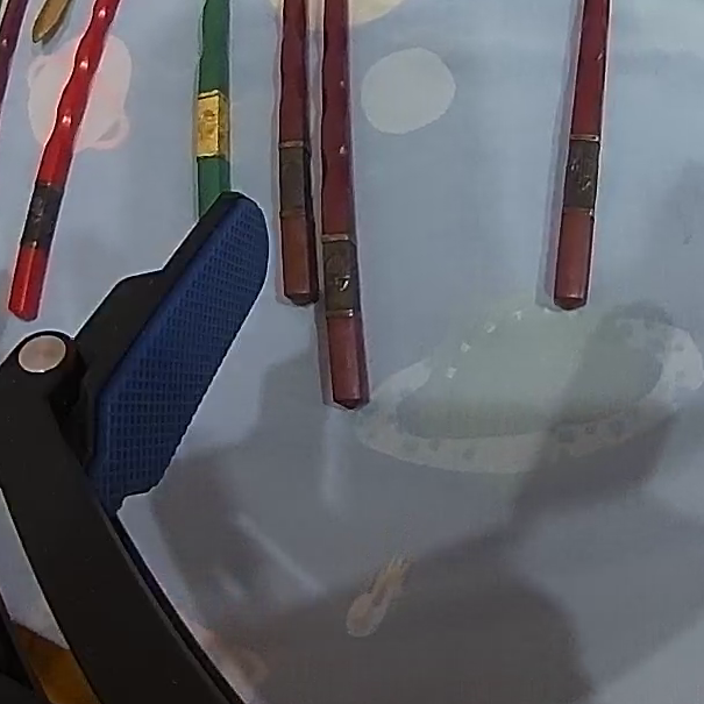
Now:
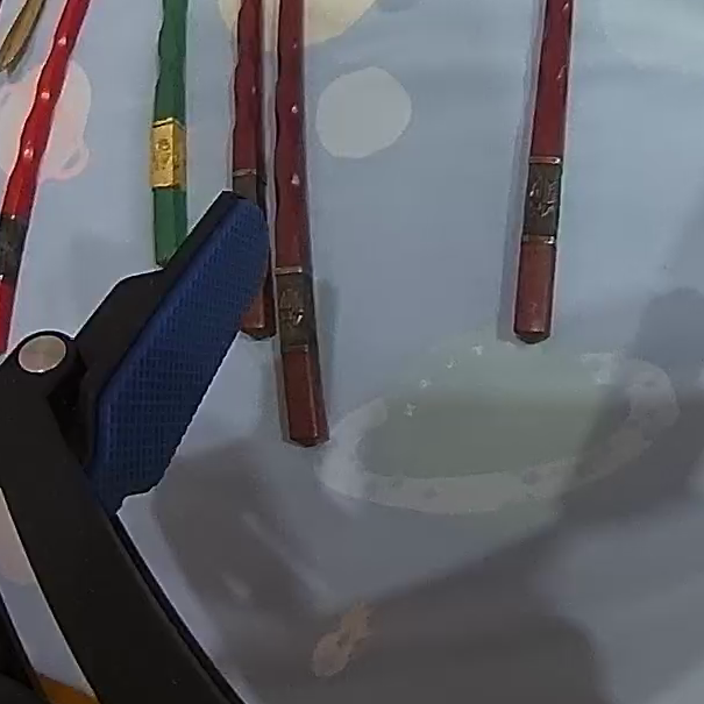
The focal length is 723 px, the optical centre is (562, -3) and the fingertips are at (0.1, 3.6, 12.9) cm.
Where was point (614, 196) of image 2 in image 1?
[646, 173]
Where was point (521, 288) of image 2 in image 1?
[561, 256]
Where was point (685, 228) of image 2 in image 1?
out of view
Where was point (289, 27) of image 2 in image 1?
[334, 7]
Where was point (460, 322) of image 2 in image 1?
[501, 288]
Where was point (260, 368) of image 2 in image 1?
[304, 332]
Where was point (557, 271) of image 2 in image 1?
[595, 241]
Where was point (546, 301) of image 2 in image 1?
[584, 270]
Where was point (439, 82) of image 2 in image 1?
[481, 63]
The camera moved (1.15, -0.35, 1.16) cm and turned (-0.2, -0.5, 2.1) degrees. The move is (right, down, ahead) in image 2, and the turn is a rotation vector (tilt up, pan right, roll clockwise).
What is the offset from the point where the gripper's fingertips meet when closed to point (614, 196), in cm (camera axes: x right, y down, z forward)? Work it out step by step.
Match in image 1: (646, 173)
Lens distortion: small
Corrected for the turn = (646, 173) rotated by (0.2, 0.5, -2.1) degrees = (659, 167)
Shift in x = 659 - 614 = 45 px
Pixels from centre = 659 - 562 = 97 px
Depth = (focal length * move right - pixels from centre * move ahead) / shift = (723 * 1.15 - 97 * 1.16) / 45 = (831.45 - 112.52) / 45 = 718.93 / 45 = 16.0 cm
Right of the camera = (x - centre x) * depth / focal length = (614 - 562) * 16.0 / 723 = 1.2 cm
Down from the camera = (y - centre y) * depth / focal length = (196 - (-3)) * 16.0 / 723 = 4.4 cm
From the fingertips = (right, down, depth) - fingertips = (1.2, 4.4, 16.0) - (0.1, 3.6, 12.9) = (1.1, 0.8, 3.1) cm
If I closed now, would that point be between the fingertips? no
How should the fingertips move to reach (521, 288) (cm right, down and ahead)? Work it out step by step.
Match in image 1: (561, 256)
Lens distortion: significant, but it mostly cancels in the depth
Corrected for the turn = (561, 256) rotated by (0.2, 0.5, -2.1) degrees = (577, 253)
Shift in x = 577 - 521 = 56 px
Pixels from centre = 577 - 562 = 15 px
Depth = (focal length * move right - pixels from centre * move ahead) / shift = (723 * 1.15 - 15 * 1.16) / 56 = (831.45 - 17.4) / 56 = 814.05 / 56 = 14.5 cm
Right of the camera ~ -0.9 cm
Down from the camera ~ 6.2 cm
From the fingertips = (right, down, depth) - fingertips = (-0.9, 6.2, 14.5) - (0.1, 3.6, 12.9) = (-1.0, 2.6, 1.6) cm
If I closed now, would that point be between the fingertips? no
